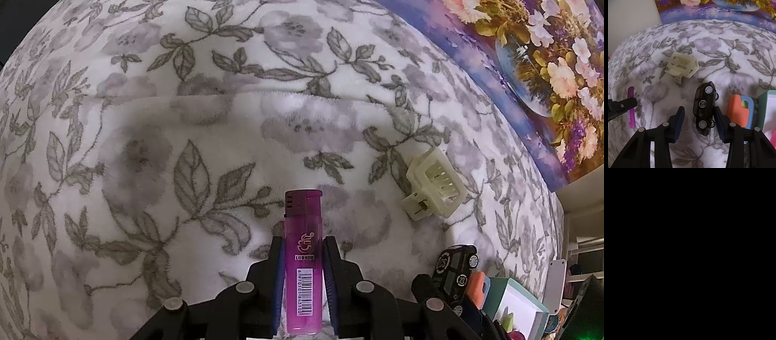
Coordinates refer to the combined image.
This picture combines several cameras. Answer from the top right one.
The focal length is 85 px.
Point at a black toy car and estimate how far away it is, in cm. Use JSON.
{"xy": [705, 107], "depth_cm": 10.0}
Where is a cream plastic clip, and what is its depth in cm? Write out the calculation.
Location: (682, 66)
Edge pixels: (671, 75), (691, 55)
Apparent size = sqrt((691 - 671)^2 + (75 - 55)^2) = 28 px
Real size ≈ 4.7 cm
Distance = focal length * real size / apparent size = 85 * 4.7 / 28 = 14.3 cm
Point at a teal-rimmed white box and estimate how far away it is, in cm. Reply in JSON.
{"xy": [764, 97], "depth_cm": 9.3}
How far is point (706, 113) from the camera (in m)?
0.10
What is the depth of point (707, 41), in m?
0.17
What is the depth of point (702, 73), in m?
0.15
